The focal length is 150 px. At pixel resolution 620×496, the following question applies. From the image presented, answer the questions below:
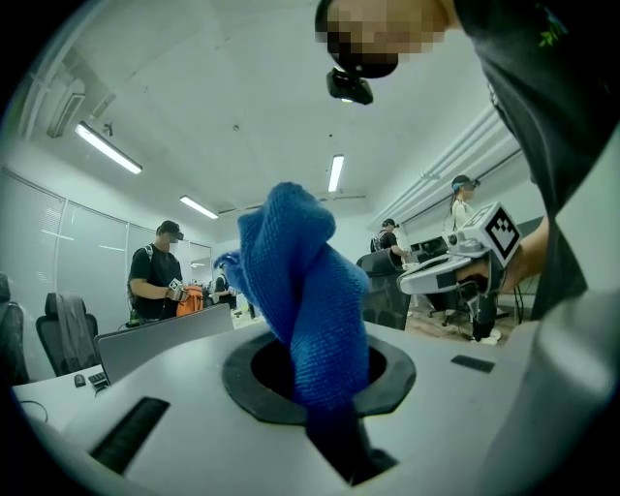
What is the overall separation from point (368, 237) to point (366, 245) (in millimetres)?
261

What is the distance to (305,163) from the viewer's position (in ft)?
9.21

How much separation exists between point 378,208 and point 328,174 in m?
1.83

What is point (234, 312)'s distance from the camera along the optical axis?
1.46 meters

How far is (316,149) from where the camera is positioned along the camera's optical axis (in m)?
2.47

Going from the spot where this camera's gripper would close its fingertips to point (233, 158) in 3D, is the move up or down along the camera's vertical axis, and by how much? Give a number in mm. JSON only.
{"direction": "up", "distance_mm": 1676}

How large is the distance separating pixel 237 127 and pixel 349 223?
3578 millimetres

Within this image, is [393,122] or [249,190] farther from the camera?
[249,190]

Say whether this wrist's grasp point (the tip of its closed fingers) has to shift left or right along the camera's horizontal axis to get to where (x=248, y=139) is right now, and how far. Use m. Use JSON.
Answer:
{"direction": "left", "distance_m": 1.044}

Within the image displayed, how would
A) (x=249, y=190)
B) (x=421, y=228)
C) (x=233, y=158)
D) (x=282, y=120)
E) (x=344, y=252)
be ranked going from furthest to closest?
(x=344, y=252), (x=249, y=190), (x=421, y=228), (x=233, y=158), (x=282, y=120)

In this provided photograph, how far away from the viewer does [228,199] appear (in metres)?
3.44

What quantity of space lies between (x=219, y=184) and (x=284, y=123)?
199.7 cm

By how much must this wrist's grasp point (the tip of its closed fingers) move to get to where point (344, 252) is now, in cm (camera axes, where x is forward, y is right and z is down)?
(389.0, 87.7, 10.7)

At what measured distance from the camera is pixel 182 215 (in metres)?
2.56

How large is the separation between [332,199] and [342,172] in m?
1.20

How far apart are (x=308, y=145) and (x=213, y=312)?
110.61 inches

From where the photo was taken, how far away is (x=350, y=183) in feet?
12.50

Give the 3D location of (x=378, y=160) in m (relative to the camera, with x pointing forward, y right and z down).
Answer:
(2.896, 1.505, -1.985)

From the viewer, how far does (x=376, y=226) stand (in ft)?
13.55

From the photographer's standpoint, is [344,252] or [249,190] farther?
[344,252]

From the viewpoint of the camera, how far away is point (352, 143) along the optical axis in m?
2.40

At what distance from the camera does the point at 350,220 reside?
429.8 centimetres

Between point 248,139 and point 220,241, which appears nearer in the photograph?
point 248,139

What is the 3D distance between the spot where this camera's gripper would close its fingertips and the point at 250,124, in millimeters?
2606

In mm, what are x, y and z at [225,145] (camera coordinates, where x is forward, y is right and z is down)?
(1917, -1448, -1675)

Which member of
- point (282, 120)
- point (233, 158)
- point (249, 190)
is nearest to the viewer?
point (282, 120)

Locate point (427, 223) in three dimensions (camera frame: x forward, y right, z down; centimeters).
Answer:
(260.3, 243.6, -49.5)
